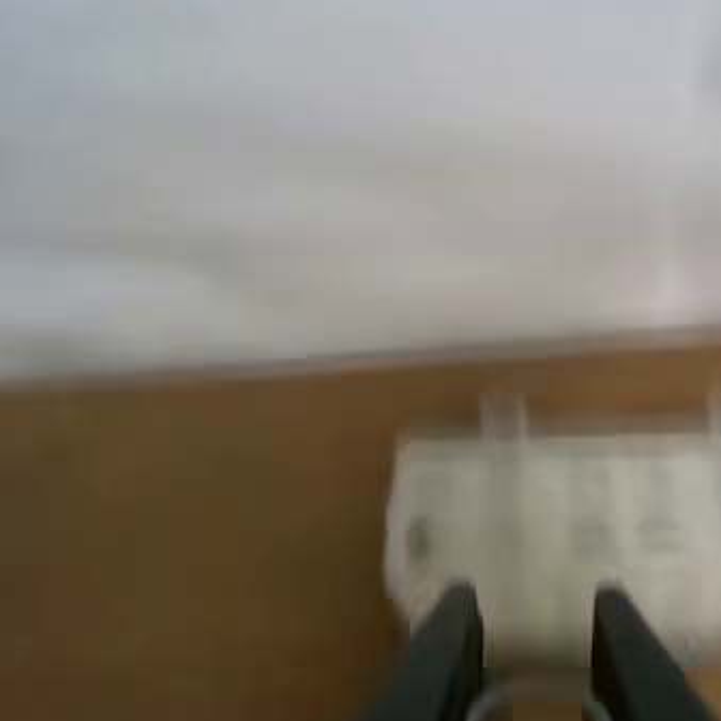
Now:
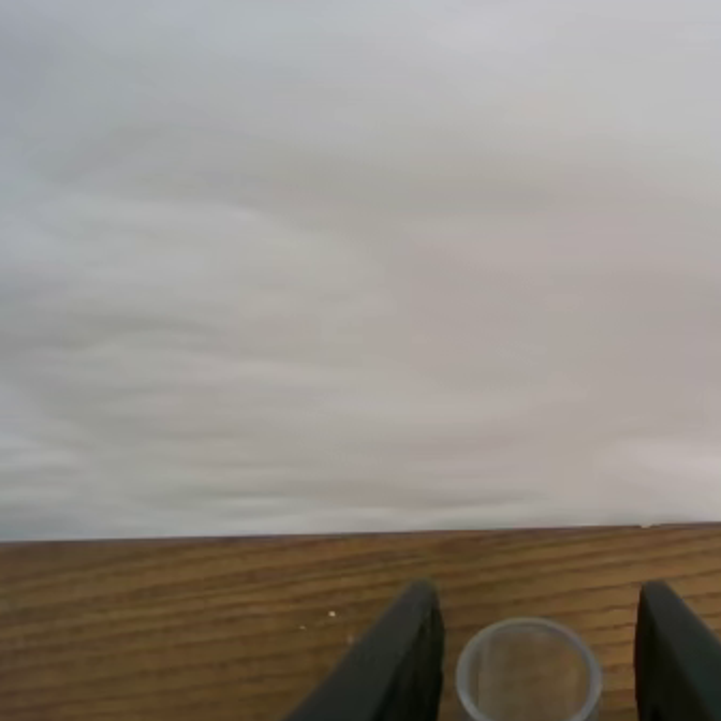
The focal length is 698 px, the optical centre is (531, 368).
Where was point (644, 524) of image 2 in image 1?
[608, 324]
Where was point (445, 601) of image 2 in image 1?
[486, 376]
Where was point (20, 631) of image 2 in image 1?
[245, 404]
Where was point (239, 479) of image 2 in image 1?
[353, 311]
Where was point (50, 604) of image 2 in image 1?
[255, 388]
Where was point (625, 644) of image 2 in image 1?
[592, 396]
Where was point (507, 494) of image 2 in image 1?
[519, 310]
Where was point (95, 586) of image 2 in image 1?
[277, 378]
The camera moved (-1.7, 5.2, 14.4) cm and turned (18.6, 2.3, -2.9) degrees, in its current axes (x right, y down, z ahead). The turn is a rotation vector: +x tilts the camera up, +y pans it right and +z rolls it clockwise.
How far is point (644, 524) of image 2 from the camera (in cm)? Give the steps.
Match in image 1: (608, 324)
Lens distortion: small
With the camera's turn undone = (608, 324) rotated by (-18.6, -2.3, 2.9) degrees = (578, 558)
Disparity in x = 578 - 644 = -66 px
Pixels from centre = 578 - 531 = 47 px
Depth = (focal length * move right - pixels from centre * move ahead) / disparity = (698 * (-1.7) - 47 * 14.4) / (-66) = (-1186.6 - 676.8) / (-66) = -1863.4 / (-66) = 28.2 cm
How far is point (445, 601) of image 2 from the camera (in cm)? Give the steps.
Match in image 1: (486, 376)
Lens distortion: small
With the camera's turn undone = (486, 376) rotated by (-18.6, -2.3, 2.9) degrees = (448, 609)
Disparity in y = 609 - 601 = 8 px, too small to triangulate
Depth ~ 24.7 cm
